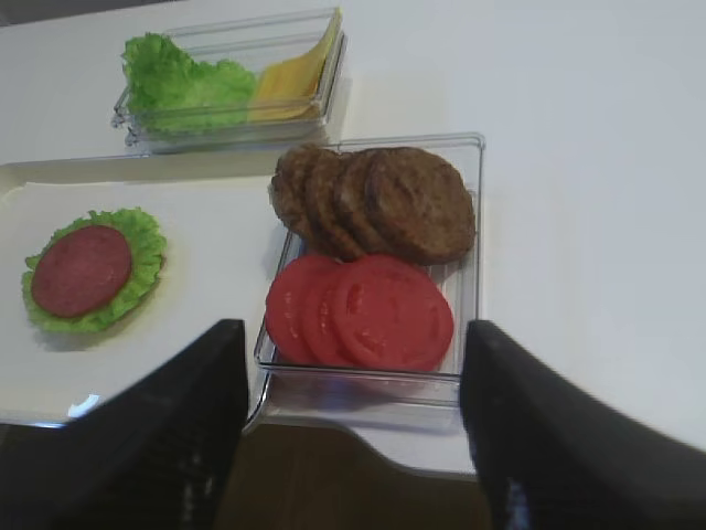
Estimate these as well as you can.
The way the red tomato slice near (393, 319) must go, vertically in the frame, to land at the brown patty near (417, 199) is up.
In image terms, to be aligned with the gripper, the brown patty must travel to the left.
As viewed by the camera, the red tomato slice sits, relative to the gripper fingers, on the right.
